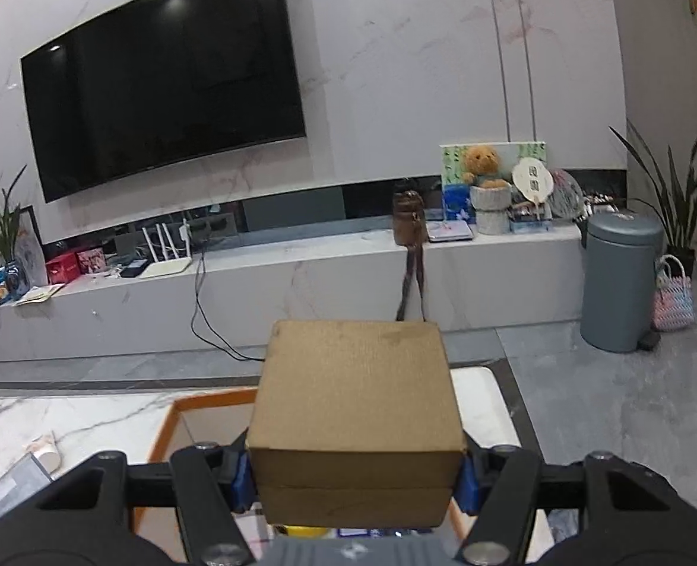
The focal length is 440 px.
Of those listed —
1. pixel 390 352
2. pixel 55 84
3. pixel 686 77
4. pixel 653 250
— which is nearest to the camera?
pixel 390 352

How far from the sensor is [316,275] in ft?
4.725

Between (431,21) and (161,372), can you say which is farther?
(161,372)

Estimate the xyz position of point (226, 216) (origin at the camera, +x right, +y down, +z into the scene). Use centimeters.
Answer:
(-46.8, -26.1, 166.1)

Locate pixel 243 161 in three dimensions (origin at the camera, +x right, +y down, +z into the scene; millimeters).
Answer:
(-388, -455, 1578)

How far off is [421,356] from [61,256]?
216.1 cm

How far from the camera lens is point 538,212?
1.407 meters

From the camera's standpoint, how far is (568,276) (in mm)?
1344

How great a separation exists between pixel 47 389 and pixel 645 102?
2.595m

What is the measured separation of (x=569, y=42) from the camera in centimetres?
128.1

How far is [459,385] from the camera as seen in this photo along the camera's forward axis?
1.738ft

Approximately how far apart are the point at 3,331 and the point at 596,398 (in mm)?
2446

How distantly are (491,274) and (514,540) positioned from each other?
139.1 cm

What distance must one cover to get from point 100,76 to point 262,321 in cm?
115.8

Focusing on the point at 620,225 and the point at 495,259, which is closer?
the point at 620,225

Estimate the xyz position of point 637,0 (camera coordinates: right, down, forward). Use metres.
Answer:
(1.072, -1.102, 1.157)

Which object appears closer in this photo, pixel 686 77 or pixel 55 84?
pixel 686 77

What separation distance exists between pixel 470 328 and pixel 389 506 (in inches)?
55.54

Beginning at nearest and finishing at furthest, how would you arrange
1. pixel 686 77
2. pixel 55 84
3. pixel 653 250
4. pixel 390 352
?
pixel 390 352, pixel 653 250, pixel 686 77, pixel 55 84

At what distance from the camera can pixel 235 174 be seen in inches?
63.02

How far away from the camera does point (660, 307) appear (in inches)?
46.66

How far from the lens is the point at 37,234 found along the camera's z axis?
5.803 ft

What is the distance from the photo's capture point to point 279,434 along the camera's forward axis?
0.312 ft
